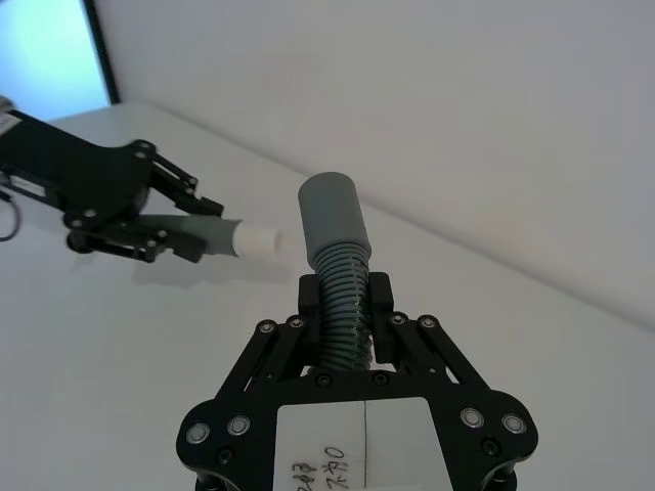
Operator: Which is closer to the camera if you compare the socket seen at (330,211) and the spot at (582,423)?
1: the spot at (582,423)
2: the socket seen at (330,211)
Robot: 2
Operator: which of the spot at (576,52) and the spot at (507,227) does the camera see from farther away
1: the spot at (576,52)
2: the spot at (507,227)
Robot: 2
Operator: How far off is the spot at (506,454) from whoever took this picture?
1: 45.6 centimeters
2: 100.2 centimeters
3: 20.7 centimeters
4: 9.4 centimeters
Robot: 4
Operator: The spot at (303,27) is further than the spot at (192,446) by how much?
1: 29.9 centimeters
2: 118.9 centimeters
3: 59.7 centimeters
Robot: 1
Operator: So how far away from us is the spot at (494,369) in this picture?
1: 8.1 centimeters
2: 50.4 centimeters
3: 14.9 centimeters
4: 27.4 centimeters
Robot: 4
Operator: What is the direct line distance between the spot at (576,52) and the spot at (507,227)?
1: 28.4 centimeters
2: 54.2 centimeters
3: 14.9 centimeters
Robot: 3
